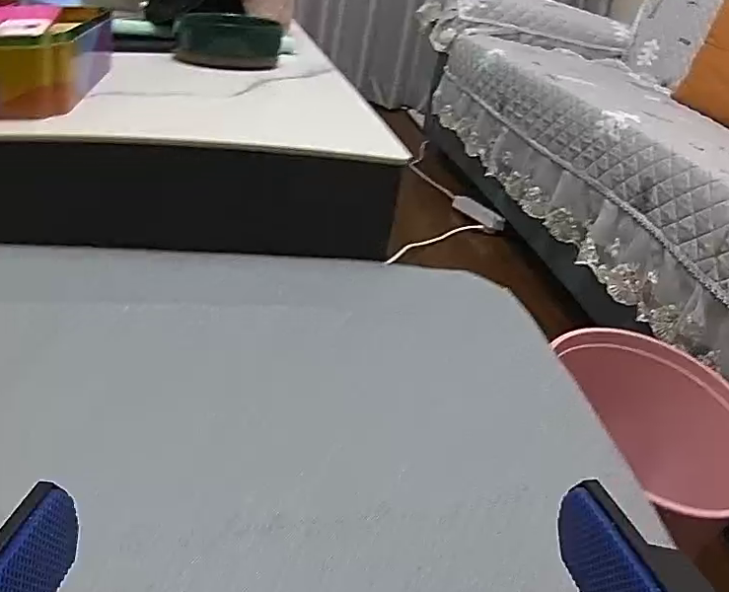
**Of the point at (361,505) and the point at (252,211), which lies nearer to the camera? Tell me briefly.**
Pretty sure it's the point at (361,505).

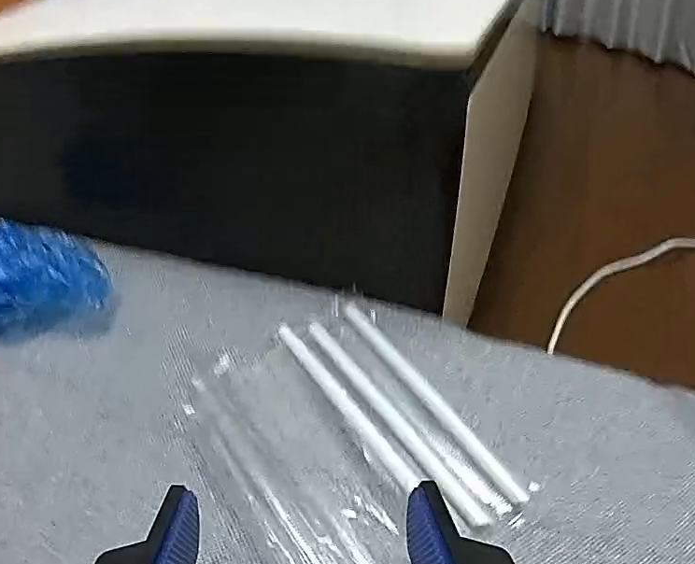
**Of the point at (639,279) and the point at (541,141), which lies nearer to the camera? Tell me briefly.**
Pretty sure it's the point at (639,279).

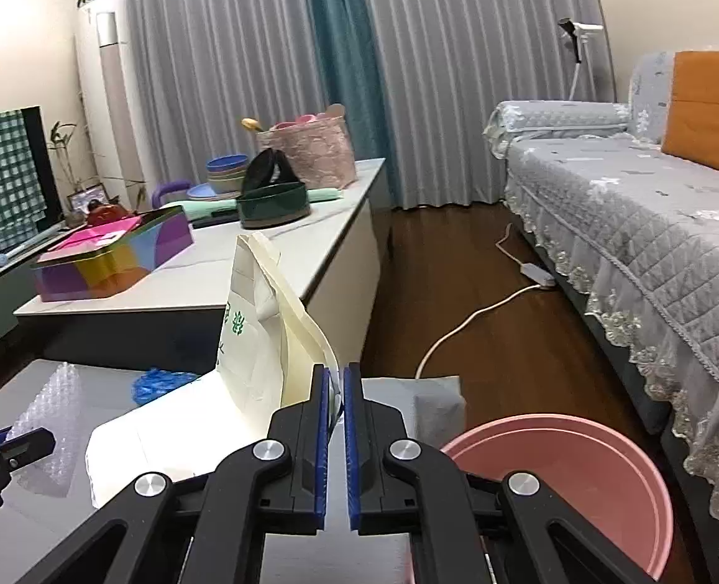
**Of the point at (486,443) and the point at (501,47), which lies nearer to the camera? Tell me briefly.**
Pretty sure it's the point at (486,443).

